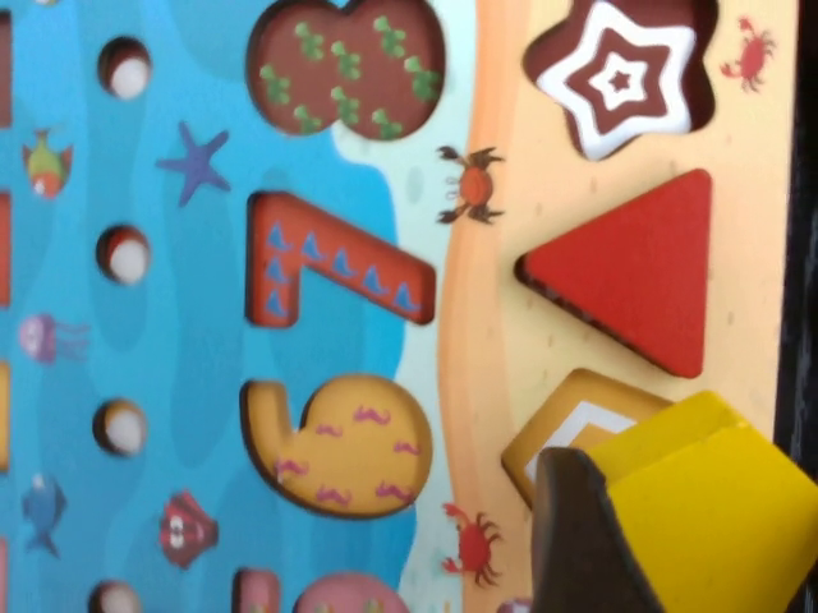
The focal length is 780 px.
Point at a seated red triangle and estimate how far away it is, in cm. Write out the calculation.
Position in the image: (633, 273)
Edges: (516, 265), (707, 274)
Size in the image = sqrt((707 - 516)^2 + (274 - 265)^2) = 191 px
Physical size ≈ 3.2 cm
Distance = focal length * physical size / size in the image = 780 * 3.2 / 191 = 13.1 cm
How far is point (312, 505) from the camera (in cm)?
15.5
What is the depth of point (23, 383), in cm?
16.3
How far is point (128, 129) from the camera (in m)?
0.156
